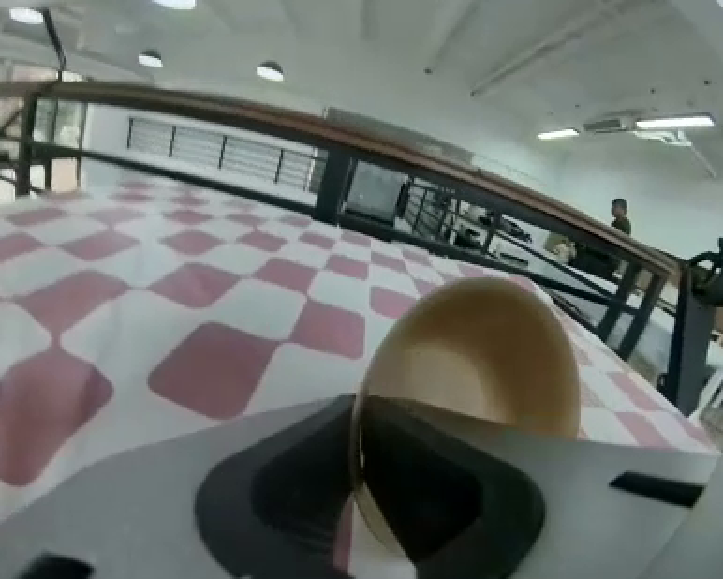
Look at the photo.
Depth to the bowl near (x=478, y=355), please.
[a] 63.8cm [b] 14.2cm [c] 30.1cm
b
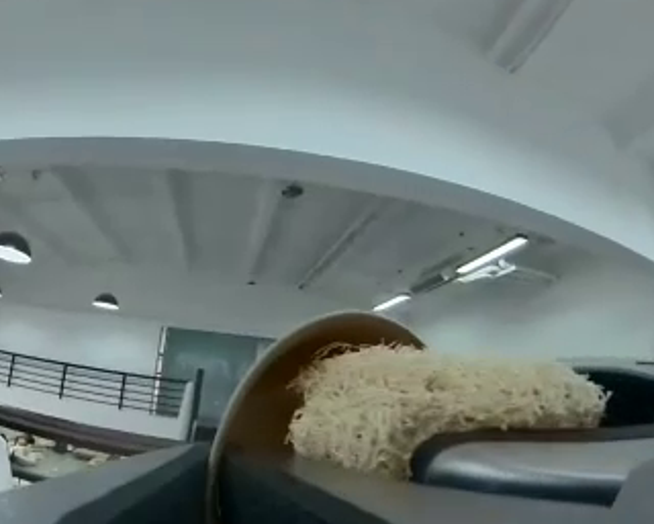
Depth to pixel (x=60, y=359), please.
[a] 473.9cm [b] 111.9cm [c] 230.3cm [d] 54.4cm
a
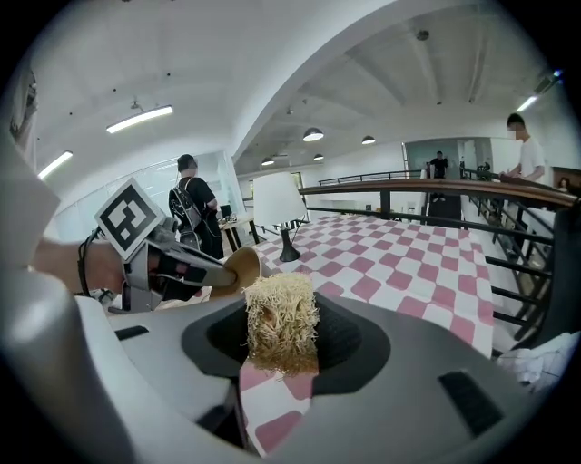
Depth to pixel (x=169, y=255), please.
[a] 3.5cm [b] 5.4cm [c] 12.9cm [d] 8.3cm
c
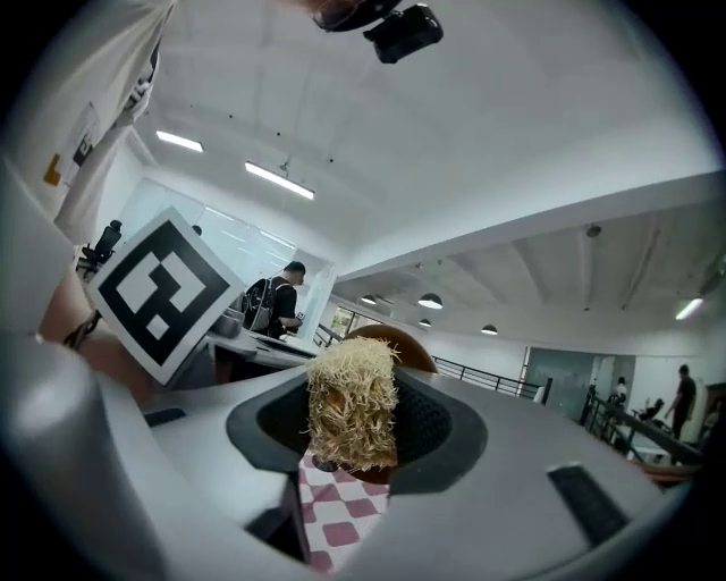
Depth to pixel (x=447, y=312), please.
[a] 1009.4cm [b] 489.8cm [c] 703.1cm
c
